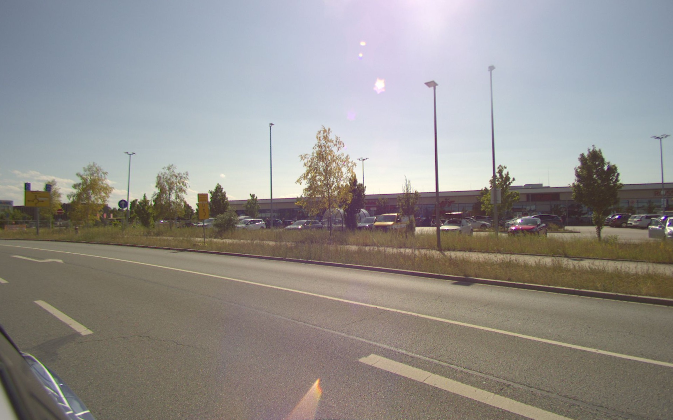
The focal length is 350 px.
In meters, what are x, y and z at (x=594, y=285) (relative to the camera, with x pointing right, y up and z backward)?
(5.71, -1.61, -7.59)

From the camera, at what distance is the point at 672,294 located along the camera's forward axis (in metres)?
6.42

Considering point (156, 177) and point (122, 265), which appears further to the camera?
point (156, 177)

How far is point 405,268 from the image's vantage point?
1011 cm

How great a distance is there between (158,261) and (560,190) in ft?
211

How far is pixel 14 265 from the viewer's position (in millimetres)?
11408

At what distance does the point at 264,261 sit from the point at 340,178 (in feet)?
34.1

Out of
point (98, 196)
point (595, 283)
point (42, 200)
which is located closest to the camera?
point (595, 283)

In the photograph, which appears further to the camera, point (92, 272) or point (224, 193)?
point (224, 193)

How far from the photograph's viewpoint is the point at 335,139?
72.8ft

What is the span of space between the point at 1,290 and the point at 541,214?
216 feet

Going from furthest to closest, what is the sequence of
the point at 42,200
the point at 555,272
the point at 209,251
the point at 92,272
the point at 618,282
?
the point at 42,200, the point at 209,251, the point at 92,272, the point at 555,272, the point at 618,282

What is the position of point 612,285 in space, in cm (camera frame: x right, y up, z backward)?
(566, -150, -704)

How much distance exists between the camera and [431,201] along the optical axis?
7029cm

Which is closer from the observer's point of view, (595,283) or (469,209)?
(595,283)

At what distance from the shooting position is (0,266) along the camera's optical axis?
11097mm

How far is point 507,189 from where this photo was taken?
34.3 metres

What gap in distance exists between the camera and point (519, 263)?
395 inches

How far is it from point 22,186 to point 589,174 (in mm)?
41100

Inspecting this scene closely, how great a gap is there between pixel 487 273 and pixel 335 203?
13.8 metres

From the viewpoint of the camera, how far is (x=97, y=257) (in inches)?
552

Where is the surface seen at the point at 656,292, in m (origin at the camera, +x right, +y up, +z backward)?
(6.23, -1.57, -6.69)

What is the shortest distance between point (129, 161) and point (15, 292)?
147ft
